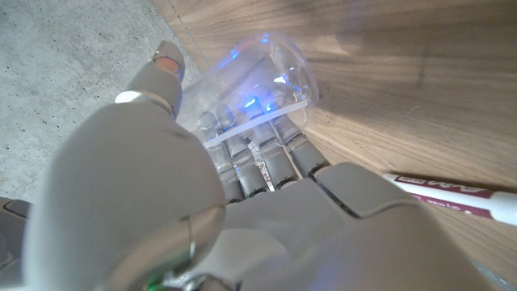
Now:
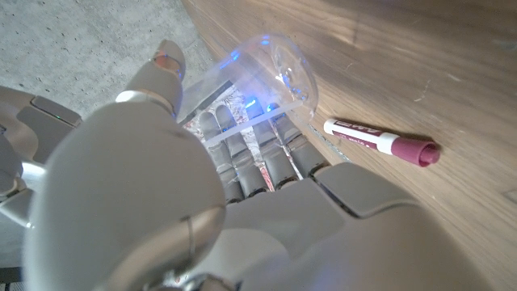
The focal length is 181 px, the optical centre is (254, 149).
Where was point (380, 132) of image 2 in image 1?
[487, 191]
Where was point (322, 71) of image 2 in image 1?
[369, 120]
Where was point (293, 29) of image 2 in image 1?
[325, 81]
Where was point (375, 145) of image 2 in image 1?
[483, 210]
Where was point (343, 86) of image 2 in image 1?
[404, 134]
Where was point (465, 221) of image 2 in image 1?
out of view
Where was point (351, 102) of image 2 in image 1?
[420, 152]
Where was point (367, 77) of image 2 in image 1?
[446, 119]
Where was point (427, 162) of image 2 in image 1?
out of view
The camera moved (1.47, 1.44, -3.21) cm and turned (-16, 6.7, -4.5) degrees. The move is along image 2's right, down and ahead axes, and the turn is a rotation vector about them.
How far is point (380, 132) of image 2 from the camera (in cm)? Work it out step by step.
In image 1: (487, 191)
Lens distortion: small
With the camera's turn undone = (487, 191) rotated by (16, -6.7, 4.5) degrees = (430, 152)
Shift in x = 430 − 380 = 50 px
Pixels from centre = 430 − 254 = 176 px
Depth = (focal length × move right − pixels from centre × move ahead) ÷ shift = (181 × 1.47 − 176 × (-3.21)) ÷ 50 = (266.07 − (-564.96)) ÷ 50 = 831.03 ÷ 50 = 16.6 cm
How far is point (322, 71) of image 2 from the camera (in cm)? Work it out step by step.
In image 1: (369, 120)
Lens distortion: small, but non-square pixels can throw off triangulation
Estimated depth ≈ 19.6 cm
